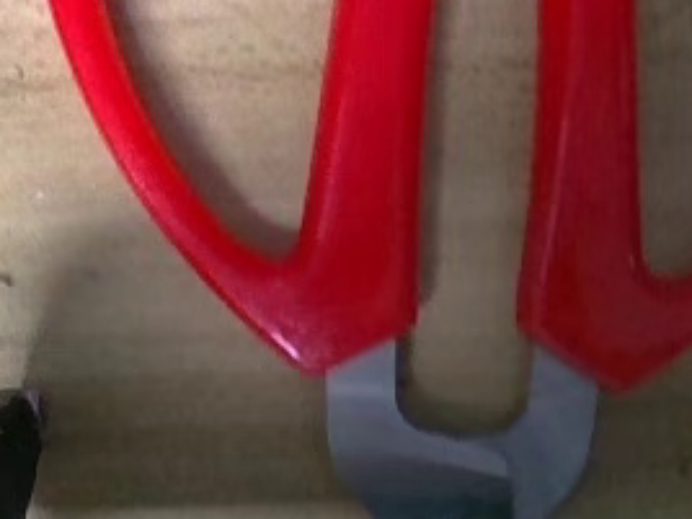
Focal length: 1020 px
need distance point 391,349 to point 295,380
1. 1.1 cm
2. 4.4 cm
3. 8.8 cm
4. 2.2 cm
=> 1. 1.1 cm
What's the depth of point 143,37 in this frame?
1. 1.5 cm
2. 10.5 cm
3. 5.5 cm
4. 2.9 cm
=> 2. 10.5 cm
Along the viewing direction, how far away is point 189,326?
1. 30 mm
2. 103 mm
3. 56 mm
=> 2. 103 mm
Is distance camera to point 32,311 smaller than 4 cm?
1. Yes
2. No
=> 2. No
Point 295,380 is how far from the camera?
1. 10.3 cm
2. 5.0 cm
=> 1. 10.3 cm
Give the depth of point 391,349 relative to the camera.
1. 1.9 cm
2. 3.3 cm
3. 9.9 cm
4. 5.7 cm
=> 3. 9.9 cm
